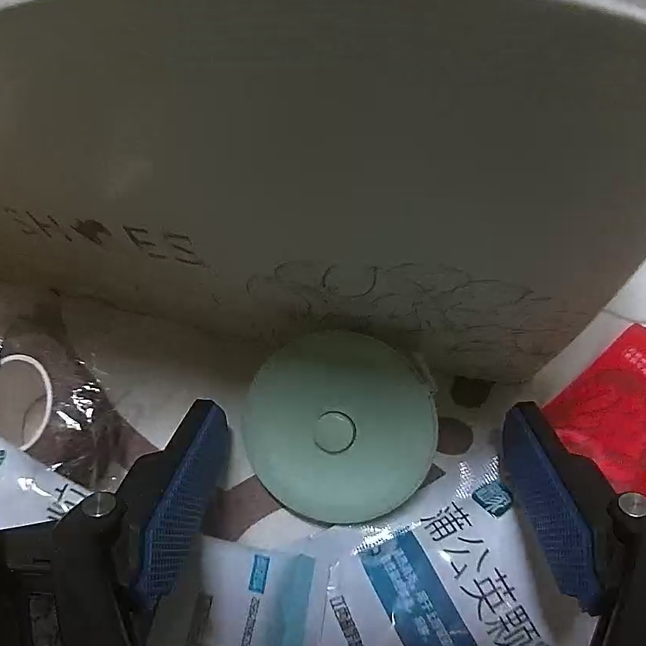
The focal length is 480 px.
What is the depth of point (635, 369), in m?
0.132
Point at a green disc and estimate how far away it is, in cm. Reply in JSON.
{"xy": [339, 421], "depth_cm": 11.2}
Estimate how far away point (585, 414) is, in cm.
12.5
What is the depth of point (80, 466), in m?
0.098
